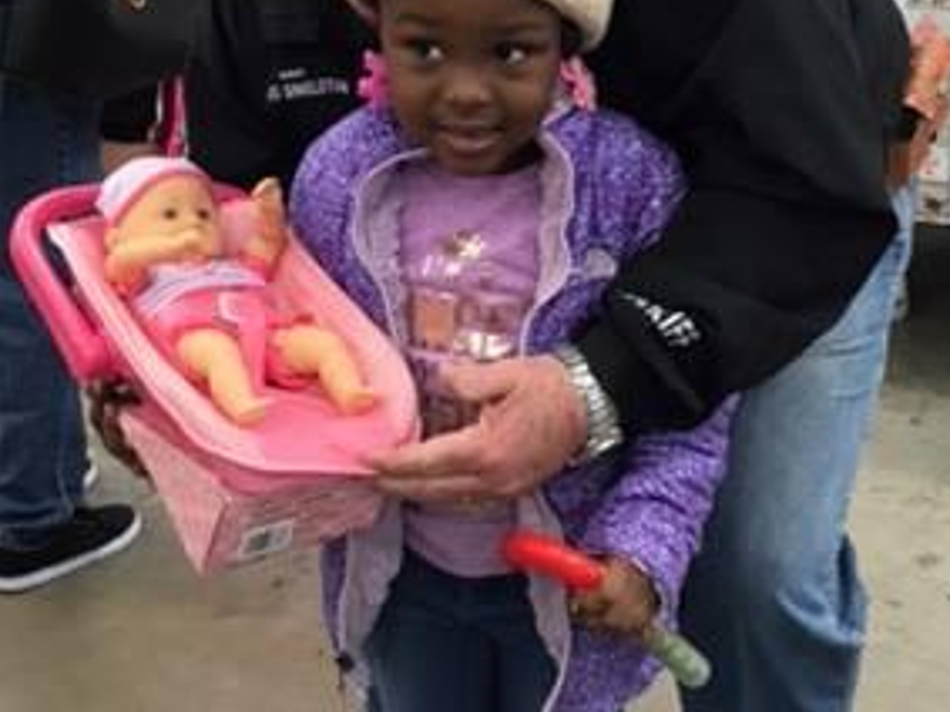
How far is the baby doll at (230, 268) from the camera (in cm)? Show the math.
Edges: (133, 159), (255, 424)
True size ≈ 22.3 cm
Size in the image = √((255 - 133)² + (424 - 159)²) = 292 px
Focal length ≈ 1810 px
Depth = focal length × true size / size in the image = 1810 × 22.3 / 292 = 138.2 cm
